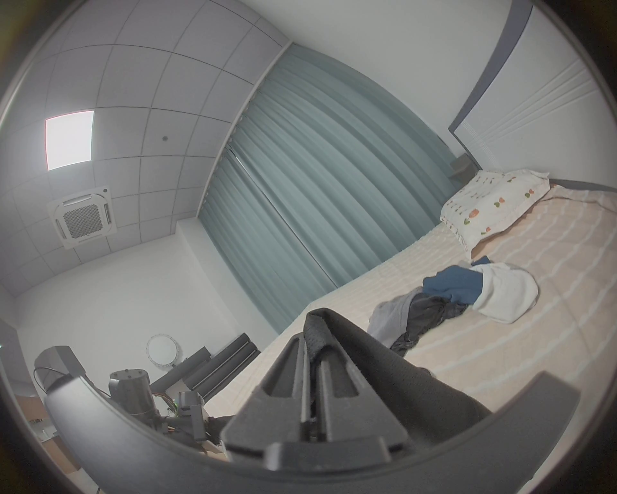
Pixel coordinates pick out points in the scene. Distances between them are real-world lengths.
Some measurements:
A straight line from the spot at pixel (283, 190) to the spot at pixel (400, 123) would be 4.5 ft long.
Seen from the camera, the spot at pixel (320, 132) lies at a depth of 4.8 ft.
Straight-line distance, the spot at pixel (270, 346) to the spot at pixel (248, 250): 5.1 ft.
The image puts the spot at pixel (270, 346) at a depth of 4.1 ft.
Checking the spot at pixel (283, 190) against the spot at pixel (248, 250), the farther from the camera turns out to be the spot at pixel (248, 250).
